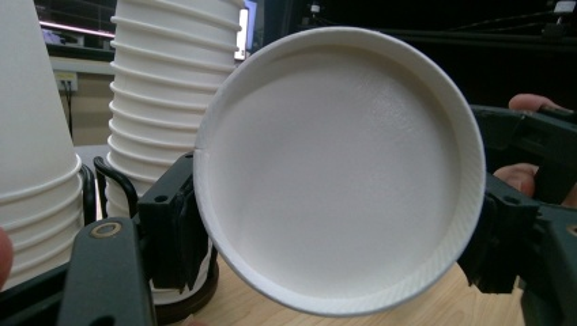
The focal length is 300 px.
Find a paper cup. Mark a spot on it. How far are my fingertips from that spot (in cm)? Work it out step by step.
Where the fingertips would meet: pixel (313, 182), depth ≈ 11.4 cm
Paper cup: pixel (339, 159), depth ≈ 7.9 cm
Forward = object depth − fingertip depth = 7.9 − 11.4 = -3.5 cm
Right of the fingertips ≈ 0.4 cm
Down from the fingertips ≈ -0.8 cm
Distance = √(forward² + right² + down²) = √((-3.5)² + 0.4² + (-0.8)²) = 3.6 cm
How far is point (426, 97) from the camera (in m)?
0.08
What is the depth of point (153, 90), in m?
0.19
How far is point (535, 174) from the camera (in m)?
0.19
